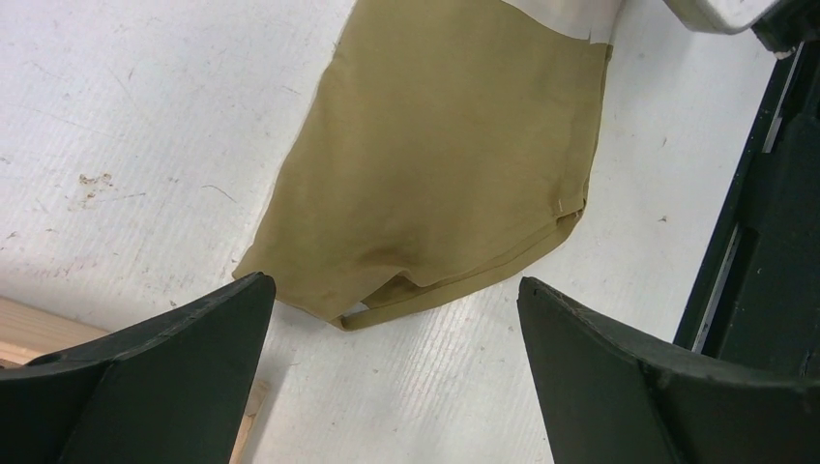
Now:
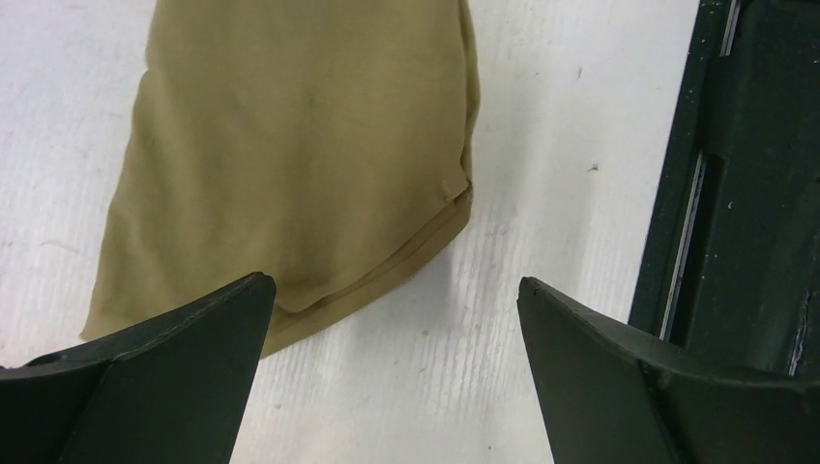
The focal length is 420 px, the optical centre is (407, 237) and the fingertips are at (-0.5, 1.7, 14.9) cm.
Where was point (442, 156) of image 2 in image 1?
[565, 181]
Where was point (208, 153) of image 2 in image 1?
[371, 138]
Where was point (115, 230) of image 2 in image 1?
[286, 187]
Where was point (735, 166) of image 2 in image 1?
[767, 241]
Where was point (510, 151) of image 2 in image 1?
[603, 191]
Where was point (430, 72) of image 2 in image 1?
[565, 114]
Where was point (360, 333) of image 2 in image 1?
[458, 318]
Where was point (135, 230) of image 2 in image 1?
[303, 191]
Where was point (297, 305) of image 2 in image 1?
[422, 281]
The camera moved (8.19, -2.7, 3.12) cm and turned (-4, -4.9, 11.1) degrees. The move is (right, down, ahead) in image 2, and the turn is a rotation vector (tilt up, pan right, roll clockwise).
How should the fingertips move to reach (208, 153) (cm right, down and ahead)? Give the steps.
Match in image 1: (371, 138)
Lens distortion: small
Without the rotation = (371, 138) rotated by (4, 4.9, -11.1) degrees = (385, 113)
Parallax in x = 385 - 208 = 177 px
Pixels from centre = 385 - 407 = -22 px
Depth = (focal length · move right - pixels from centre · move ahead) / parallax = (420 · 8.19 - (-22) · 3.12) / 177 = (3439.8 - (-68.64)) / 177 = 3508.44 / 177 = 19.8 cm
Right of the camera = (x - centre x) · depth / focal length = (208 - 407) · 19.8 / 420 = -9.4 cm
Down from the camera = (y - centre y) · depth / focal length = (153 - 237) · 19.8 / 420 = -4.0 cm
Offset = (right, down, depth) - fingertips = (-9.4, -4.0, 19.8) - (-0.5, 1.7, 14.9) = (-8.9, -5.7, 4.9) cm
Would the fingertips close on that exact spot? no
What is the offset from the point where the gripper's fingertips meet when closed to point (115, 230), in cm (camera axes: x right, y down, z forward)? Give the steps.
Match in image 1: (286, 187)
Lens distortion: small
Without the rotation = (286, 187) rotated by (4, 4.9, -11.1) degrees = (313, 179)
Parallax in x = 313 - 115 = 198 px
Pixels from centre = 313 - 407 = -94 px
Depth = (focal length · move right - pixels from centre · move ahead) / parallax = (420 · 8.19 - (-94) · 3.12) / 198 = (3439.8 - (-293.28)) / 198 = 3733.08 / 198 = 18.9 cm
Right of the camera ≈ -13.4 cm
Down from the camera ≈ -0.3 cm
Offset = (right, down, depth) - fingertips = (-13.4, -0.3, 18.9) - (-0.5, 1.7, 14.9) = (-12.9, -2.0, 4.0) cm
Would the fingertips close on that exact spot? no
